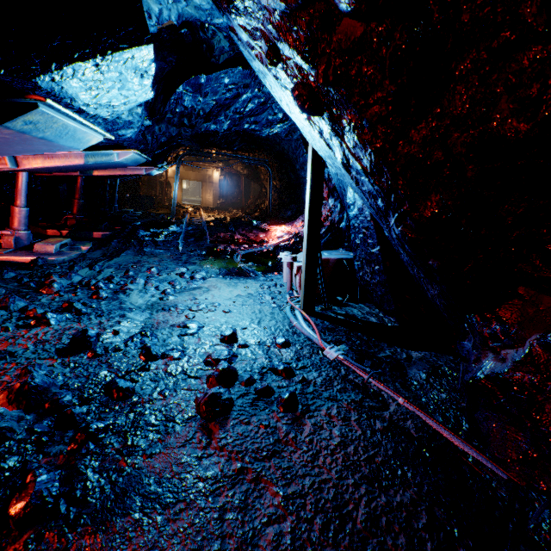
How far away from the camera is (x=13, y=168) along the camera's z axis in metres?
4.62

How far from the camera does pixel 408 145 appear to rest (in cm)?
158

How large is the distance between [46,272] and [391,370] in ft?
18.5

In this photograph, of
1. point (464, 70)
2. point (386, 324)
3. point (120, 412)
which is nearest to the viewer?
point (464, 70)

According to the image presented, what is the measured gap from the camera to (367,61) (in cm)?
135

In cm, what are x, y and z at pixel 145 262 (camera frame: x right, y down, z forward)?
(-294, -30, 622)

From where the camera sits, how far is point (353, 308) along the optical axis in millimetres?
4668

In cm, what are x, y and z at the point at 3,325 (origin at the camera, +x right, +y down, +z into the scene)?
(-278, 51, 281)

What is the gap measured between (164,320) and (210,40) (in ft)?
18.4

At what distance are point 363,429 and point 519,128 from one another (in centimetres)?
216

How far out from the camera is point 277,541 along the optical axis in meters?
1.42

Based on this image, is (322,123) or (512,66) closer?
(512,66)

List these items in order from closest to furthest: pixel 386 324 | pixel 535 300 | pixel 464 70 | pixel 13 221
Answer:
1. pixel 464 70
2. pixel 535 300
3. pixel 386 324
4. pixel 13 221

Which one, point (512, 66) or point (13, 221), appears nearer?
point (512, 66)

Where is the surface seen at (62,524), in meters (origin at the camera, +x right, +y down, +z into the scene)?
(-1.08, 1.26, 1.40)

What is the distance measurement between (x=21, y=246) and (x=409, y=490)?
738 centimetres

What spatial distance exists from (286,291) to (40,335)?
11.6 ft

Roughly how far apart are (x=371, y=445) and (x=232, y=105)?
7.27m

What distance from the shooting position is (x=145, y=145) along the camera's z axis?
6754mm

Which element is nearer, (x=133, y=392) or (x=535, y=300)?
(x=535, y=300)

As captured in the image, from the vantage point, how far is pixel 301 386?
2604mm

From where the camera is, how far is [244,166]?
20781mm

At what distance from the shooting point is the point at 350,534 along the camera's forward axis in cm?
149
